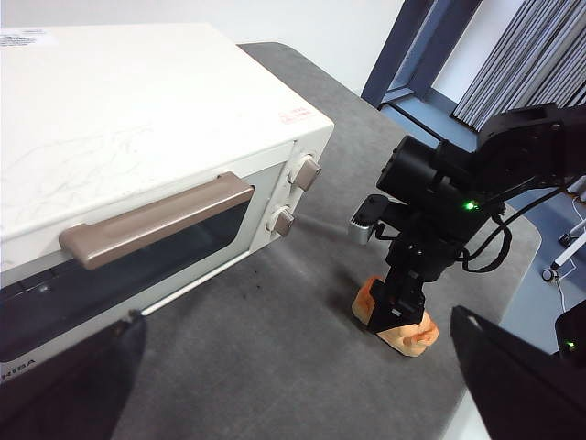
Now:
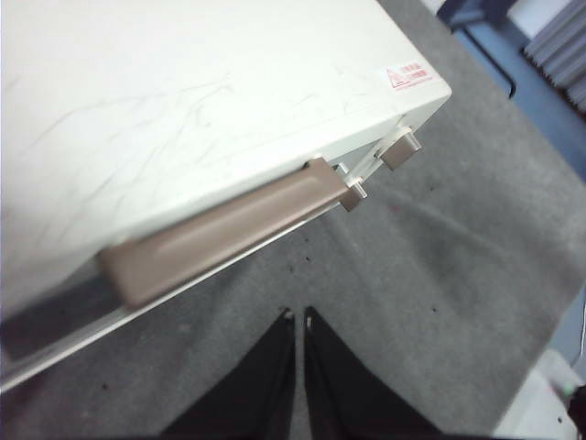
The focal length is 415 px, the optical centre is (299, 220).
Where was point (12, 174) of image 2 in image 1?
out of view
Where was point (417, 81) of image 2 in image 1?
[303, 117]
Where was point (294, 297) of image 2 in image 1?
[249, 318]
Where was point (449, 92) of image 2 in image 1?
[331, 124]
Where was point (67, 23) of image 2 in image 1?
[31, 99]
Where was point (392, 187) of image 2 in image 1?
[329, 223]
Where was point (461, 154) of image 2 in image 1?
hidden
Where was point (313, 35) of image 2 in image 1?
[217, 95]
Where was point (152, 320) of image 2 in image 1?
hidden
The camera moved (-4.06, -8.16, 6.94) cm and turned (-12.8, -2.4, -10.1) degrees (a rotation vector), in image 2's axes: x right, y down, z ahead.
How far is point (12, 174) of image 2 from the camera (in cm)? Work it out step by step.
Match in image 1: out of view, so can't triangulate
Estimated depth ≈ 15.3 cm
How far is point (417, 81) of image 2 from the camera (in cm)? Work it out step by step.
Match in image 1: (303, 117)
Lens distortion: small
Corrected for the turn = (303, 117) rotated by (12.8, 2.4, 10.1) degrees = (350, 15)
Shift in x = 350 − 417 = -67 px
Pixels from centre = 350 − 299 = 51 px
Depth = (focal length × move right − pixels from centre × move ahead) / shift = (415 × (-4.06) − 51 × 6.94) / (-67) = (-1684.9 − 353.94) / (-67) = -2038.84 / (-67) = 30.4 cm
